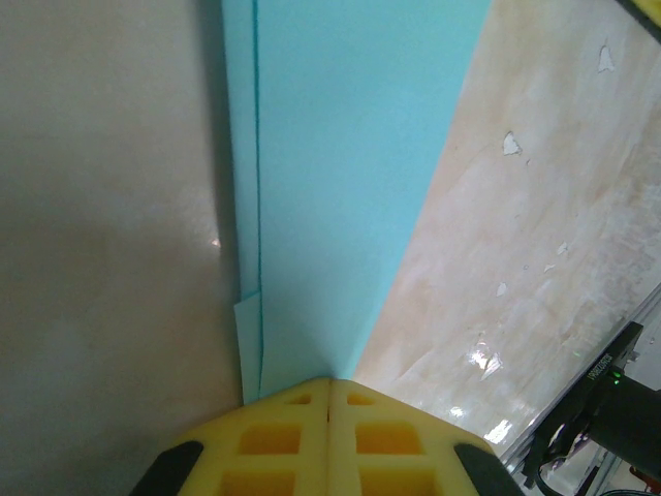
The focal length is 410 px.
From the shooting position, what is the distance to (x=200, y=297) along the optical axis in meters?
0.063

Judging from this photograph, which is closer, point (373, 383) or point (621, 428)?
point (373, 383)

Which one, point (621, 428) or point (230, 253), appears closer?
point (230, 253)

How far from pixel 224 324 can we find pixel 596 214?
0.593ft

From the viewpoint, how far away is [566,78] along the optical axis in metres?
0.112

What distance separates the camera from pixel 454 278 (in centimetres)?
11.5

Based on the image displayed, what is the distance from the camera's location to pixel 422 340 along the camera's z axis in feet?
0.384

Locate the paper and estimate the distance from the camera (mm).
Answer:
[331,186], 71 mm

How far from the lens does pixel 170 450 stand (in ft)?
0.204

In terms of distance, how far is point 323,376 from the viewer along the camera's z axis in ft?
0.300

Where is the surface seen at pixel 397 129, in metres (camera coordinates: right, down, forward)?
(0.014, -0.023, 0.077)

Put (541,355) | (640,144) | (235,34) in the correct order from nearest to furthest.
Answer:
(235,34) → (640,144) → (541,355)

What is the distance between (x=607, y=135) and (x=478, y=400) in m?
0.117

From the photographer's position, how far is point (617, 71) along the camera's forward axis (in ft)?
0.438

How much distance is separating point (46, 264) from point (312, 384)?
5.5cm

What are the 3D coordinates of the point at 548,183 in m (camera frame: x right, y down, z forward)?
(0.074, -0.022, 0.132)

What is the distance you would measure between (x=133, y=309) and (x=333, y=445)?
0.037m

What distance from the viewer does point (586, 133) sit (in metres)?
0.137
